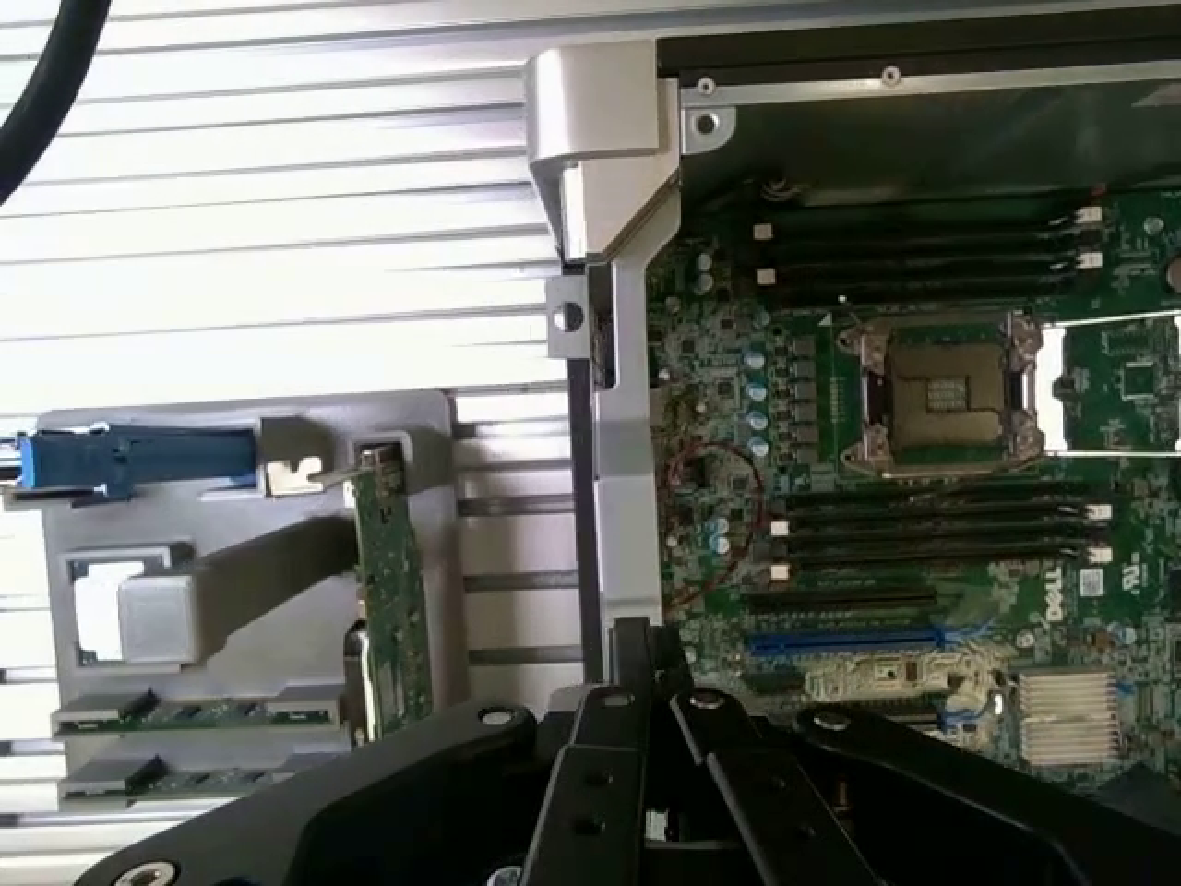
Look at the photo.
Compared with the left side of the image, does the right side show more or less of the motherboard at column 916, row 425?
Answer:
more
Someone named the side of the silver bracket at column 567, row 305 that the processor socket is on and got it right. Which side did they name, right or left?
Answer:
right
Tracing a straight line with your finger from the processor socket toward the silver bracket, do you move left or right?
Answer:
left
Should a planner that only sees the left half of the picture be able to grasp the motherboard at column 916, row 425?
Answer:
no
